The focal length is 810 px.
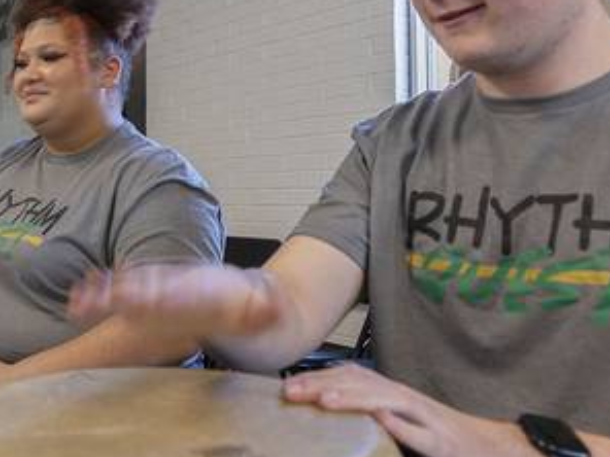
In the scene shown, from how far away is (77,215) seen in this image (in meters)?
1.39

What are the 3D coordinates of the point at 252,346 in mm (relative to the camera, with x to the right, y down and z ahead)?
(-70, 147, 1021)

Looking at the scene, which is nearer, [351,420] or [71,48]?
[351,420]

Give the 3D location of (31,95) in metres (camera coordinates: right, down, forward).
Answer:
(-0.53, -0.26, 1.50)

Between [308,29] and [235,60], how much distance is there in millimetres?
459

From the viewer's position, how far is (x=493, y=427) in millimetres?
778

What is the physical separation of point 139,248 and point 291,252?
12.7 inches

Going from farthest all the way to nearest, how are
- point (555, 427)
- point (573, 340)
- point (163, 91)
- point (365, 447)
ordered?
point (163, 91)
point (573, 340)
point (555, 427)
point (365, 447)

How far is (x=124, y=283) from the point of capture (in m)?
0.75

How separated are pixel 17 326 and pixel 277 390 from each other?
0.77 metres

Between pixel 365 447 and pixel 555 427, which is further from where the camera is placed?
pixel 555 427

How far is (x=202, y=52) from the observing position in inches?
155

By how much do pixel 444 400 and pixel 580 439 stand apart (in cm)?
26

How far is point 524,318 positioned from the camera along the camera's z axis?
0.96 m

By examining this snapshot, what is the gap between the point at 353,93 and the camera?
128 inches

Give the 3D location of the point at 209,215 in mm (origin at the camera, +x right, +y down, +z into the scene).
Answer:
(-170, -23, 1400)

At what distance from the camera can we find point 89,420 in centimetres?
64

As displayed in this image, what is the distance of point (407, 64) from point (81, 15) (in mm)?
1772

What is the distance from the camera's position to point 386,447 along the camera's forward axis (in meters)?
0.66

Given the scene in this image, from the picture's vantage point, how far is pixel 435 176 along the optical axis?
109 centimetres

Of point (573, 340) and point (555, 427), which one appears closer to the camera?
point (555, 427)

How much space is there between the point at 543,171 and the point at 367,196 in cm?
23

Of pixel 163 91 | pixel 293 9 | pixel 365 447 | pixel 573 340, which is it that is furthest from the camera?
pixel 163 91
